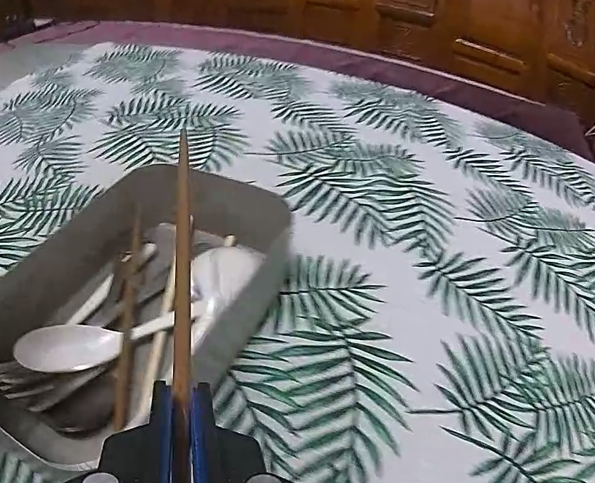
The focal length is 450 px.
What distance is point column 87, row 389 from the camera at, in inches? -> 8.5 in
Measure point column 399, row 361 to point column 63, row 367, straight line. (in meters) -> 0.195 m
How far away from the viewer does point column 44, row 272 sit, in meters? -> 0.239 m
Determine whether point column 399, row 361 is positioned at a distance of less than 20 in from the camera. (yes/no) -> yes
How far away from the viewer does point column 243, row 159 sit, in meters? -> 0.430 m
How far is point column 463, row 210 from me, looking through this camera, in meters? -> 0.403 m
